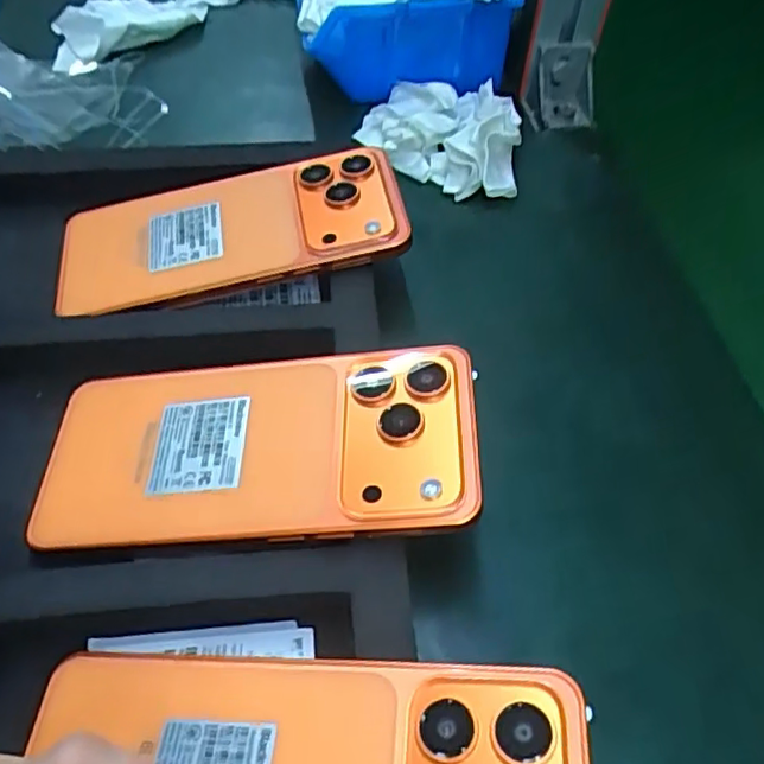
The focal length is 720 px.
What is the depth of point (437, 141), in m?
0.41
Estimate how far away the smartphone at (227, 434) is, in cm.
26.6
